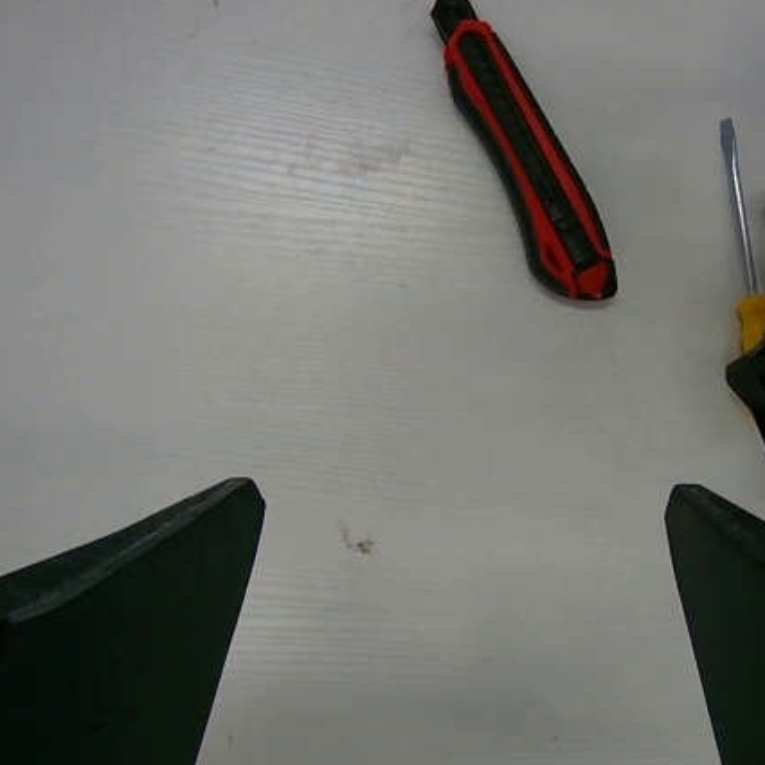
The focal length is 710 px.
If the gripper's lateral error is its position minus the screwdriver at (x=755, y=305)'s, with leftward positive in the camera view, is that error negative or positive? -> positive
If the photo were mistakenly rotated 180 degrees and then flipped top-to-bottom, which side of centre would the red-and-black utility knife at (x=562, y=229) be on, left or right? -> left
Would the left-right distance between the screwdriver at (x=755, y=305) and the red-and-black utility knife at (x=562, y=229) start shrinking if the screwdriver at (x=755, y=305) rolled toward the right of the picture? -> no
